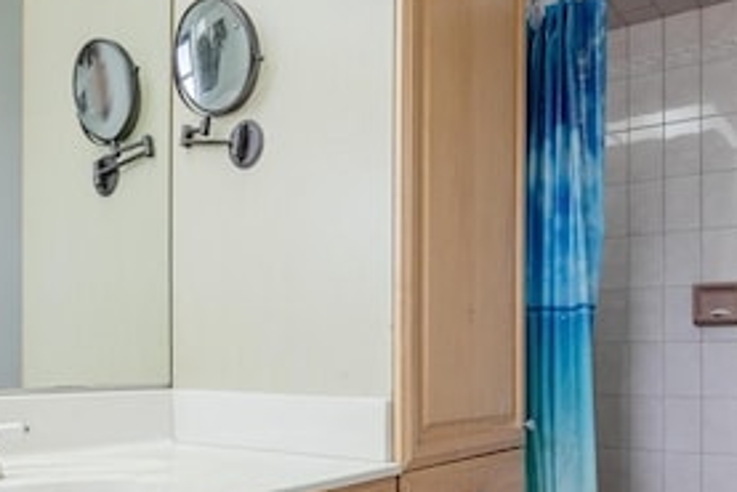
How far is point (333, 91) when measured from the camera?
53.8 inches

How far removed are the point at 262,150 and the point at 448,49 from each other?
40 centimetres

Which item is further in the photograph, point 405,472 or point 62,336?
point 62,336

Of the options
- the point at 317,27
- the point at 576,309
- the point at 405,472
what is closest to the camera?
the point at 405,472

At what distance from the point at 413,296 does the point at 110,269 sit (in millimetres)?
694

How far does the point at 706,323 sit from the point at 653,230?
362mm

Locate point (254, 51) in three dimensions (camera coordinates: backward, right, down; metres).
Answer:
(-1.50, -0.21, -0.35)

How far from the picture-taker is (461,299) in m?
1.36

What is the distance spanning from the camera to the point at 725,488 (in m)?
2.11

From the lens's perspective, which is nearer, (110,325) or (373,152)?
(373,152)

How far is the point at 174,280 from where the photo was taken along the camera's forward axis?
1593 millimetres

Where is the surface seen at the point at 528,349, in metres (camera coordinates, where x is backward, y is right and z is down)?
(-1.77, 0.40, 0.26)

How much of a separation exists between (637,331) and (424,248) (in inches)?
54.8

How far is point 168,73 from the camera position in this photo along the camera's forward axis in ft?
5.50

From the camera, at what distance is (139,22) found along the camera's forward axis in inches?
67.4

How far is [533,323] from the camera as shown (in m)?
1.76

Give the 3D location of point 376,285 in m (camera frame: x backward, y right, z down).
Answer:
(-1.25, 0.02, 0.07)

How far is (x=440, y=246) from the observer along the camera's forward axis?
4.30 ft

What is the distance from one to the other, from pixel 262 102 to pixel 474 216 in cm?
46

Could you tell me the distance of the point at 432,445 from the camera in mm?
1242

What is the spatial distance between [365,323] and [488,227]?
37cm

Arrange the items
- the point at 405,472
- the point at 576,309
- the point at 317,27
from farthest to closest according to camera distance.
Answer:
the point at 576,309
the point at 317,27
the point at 405,472

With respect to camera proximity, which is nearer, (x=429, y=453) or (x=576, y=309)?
(x=429, y=453)
